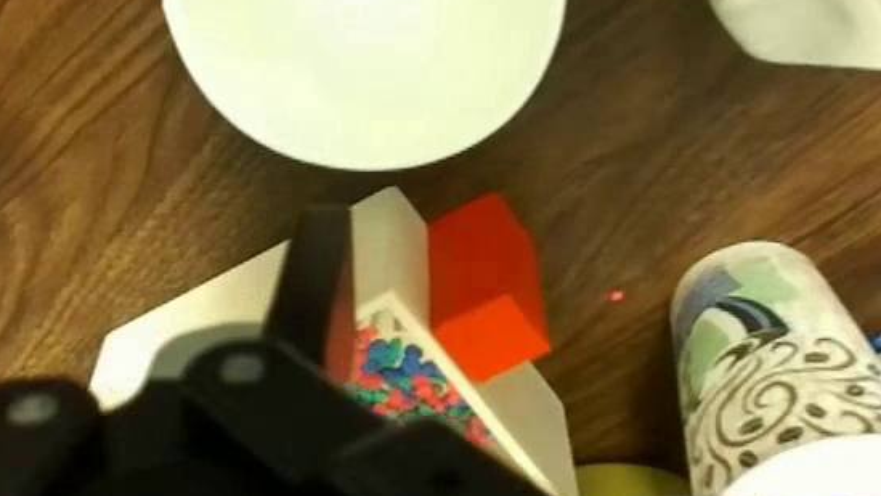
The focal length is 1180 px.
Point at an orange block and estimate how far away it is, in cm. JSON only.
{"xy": [485, 292], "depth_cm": 39.0}
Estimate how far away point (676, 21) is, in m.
0.40
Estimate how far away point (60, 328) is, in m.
0.47
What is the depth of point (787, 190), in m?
0.44
